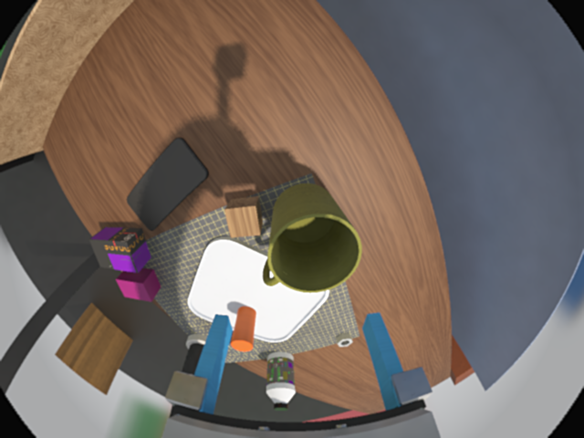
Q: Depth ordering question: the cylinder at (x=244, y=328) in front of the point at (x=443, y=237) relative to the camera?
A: yes
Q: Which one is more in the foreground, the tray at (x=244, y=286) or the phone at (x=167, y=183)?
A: That would be the phone.
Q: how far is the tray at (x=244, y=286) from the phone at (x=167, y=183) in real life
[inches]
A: approx 8.1 inches
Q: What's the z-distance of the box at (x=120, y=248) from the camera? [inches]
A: Looks like 9.9 inches.
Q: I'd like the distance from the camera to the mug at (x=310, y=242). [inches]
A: Looks like 12.0 inches.
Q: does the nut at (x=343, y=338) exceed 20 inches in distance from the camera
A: no
